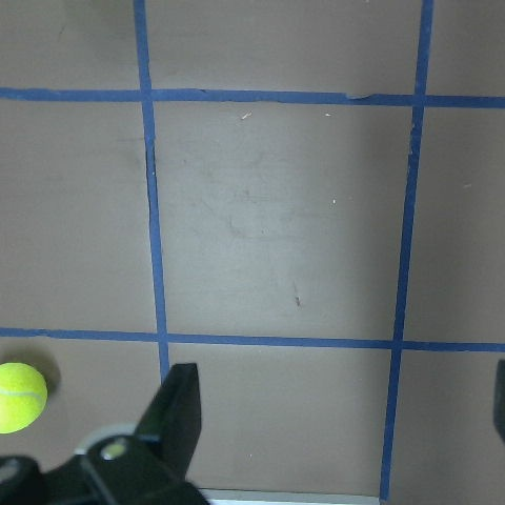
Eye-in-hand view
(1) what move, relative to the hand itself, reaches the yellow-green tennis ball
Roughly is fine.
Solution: 30 centimetres left / 16 centimetres down / 27 centimetres forward.
